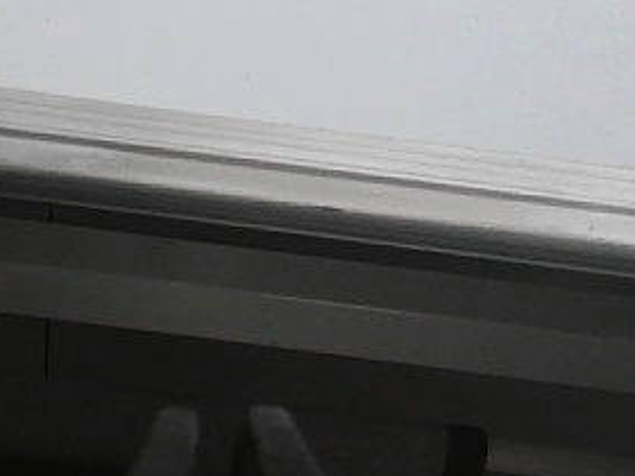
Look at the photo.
- what depth is point [71, 69] at
- The distance between the camera and point [71, 69] comes out to 0.239 m.
- what depth is point [386, 109] at
- The distance between the camera and point [386, 109] comes out to 0.244 m.
- what depth is point [357, 89] at
- The distance between the camera and point [357, 89] comes out to 0.245 m.
- what depth is point [515, 28] at
- The distance between the camera and point [515, 28] comes out to 0.249 m.
- what depth is point [395, 73] at
- The distance between the camera and point [395, 73] comes out to 0.246 m.
- what depth is point [214, 196] at
- The distance between the camera and point [214, 196] comes out to 0.230 m.
